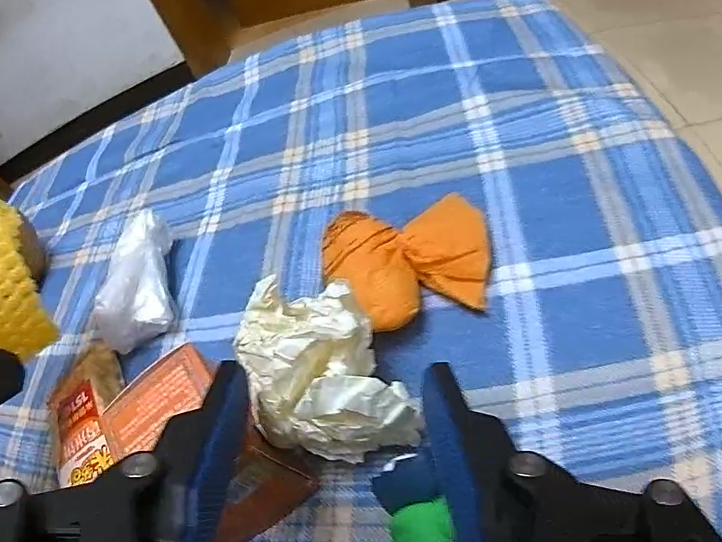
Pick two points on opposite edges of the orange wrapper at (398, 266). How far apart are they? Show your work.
Physical size ≈ 6.3 cm
Opposite edges: (324, 279), (491, 251)
Apparent size = sqrt((491 - 324)^2 + (279 - 251)^2) = 169 px
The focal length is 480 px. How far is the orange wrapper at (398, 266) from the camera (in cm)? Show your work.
Distance from the camera = focal length * physical size / apparent size = 480 * 6.3 / 169 = 17.9 cm
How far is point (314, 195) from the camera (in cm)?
23.7
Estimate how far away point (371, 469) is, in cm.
14.4
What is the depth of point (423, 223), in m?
0.184
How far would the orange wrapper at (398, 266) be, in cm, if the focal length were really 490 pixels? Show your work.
Distance from the camera = focal length * physical size / apparent size = 490 * 6.3 / 169 = 18.3 cm
